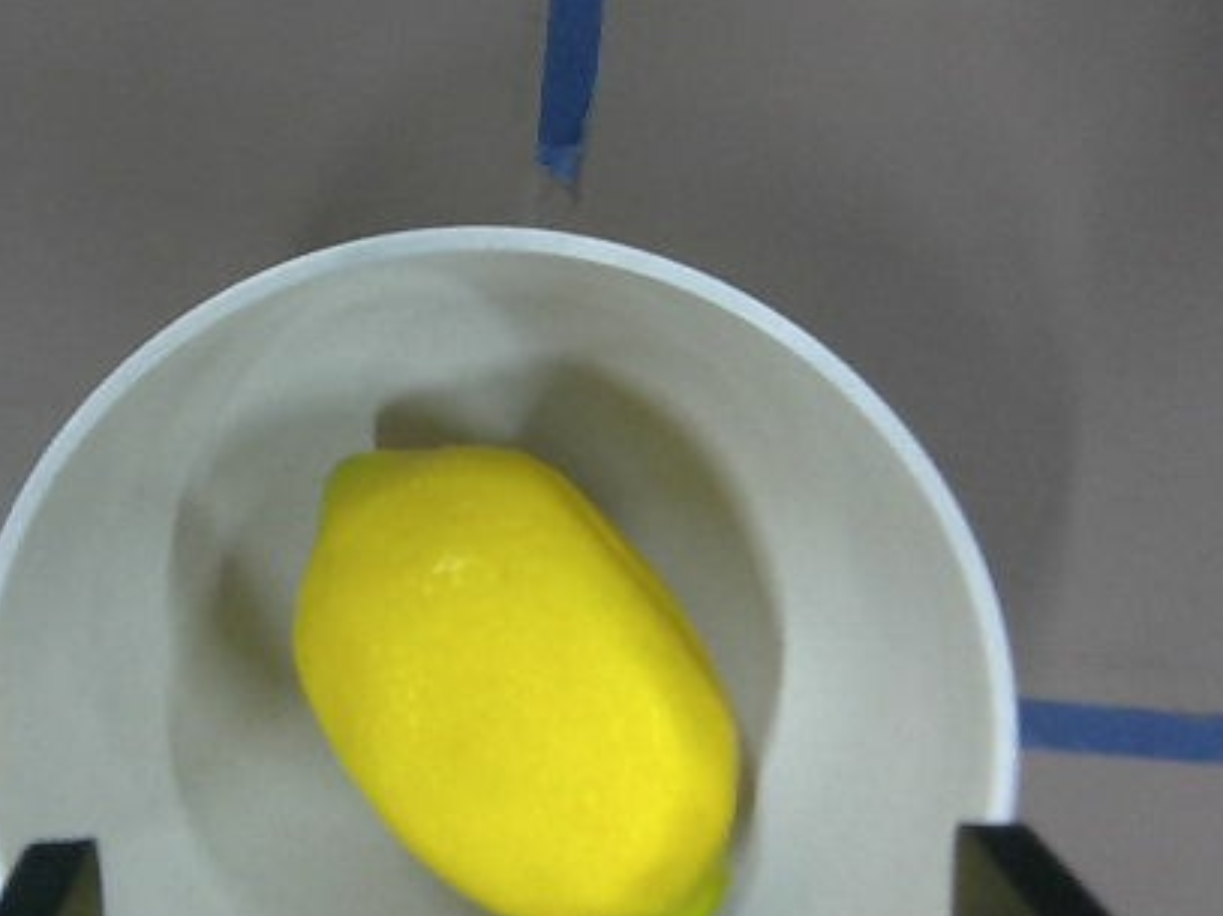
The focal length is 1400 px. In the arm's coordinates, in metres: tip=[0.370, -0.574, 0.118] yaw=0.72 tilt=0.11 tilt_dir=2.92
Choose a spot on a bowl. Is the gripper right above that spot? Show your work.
Bowl: pixel (485, 256)
Spot straight below the gripper: (517, 732)
Offset right in the image ~ -0.003 m
Offset up in the image ~ 0.071 m
Image right, in the arm's axes = (cos(yaw), sin(yaw)) = (cos(0.72), sin(0.72)) = (0.752, 0.659)
Image up, in the arm's axes = (-sin(yaw), cos(yaw)) = (-0.659, 0.752)
Move = offset right * image right + offset up * image up = -0.003 * (0.752, 0.659) + 0.071 * (-0.659, 0.752) = (-0.049, 0.051) m
Goal = tip + move = (0.370, -0.574) + (-0.049, 0.051) = (0.321, -0.523) m
Distance to move = sqrt((-0.049)**2 + 0.051**2) = 0.071 m
Lined up (within 0.02 m)? 0.071 >= 0.02, so no
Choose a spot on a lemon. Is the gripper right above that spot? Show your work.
Lemon: pixel (515, 686)
Spot straight below the gripper: (517, 732)
Offset right in the image ~ 0.000 m
Offset up in the image ~ 0.007 m
Image right, in the arm's axes = (cos(yaw), sin(yaw)) = (cos(0.72), sin(0.72)) = (0.752, 0.659)
Image up, in the arm's axes = (-sin(yaw), cos(yaw)) = (-0.659, 0.752)
Move = offset right * image right + offset up * image up = 0.000 * (0.752, 0.659) + 0.007 * (-0.659, 0.752) = (-0.005, 0.005) m
Goal = tip + move = (0.370, -0.574) + (-0.005, 0.005) = (0.365, -0.569) m
Distance to move = sqrt((-0.005)**2 + 0.005**2) = 0.007 m
Lined up (within 0.02 m)? 0.007 < 0.02, so yes
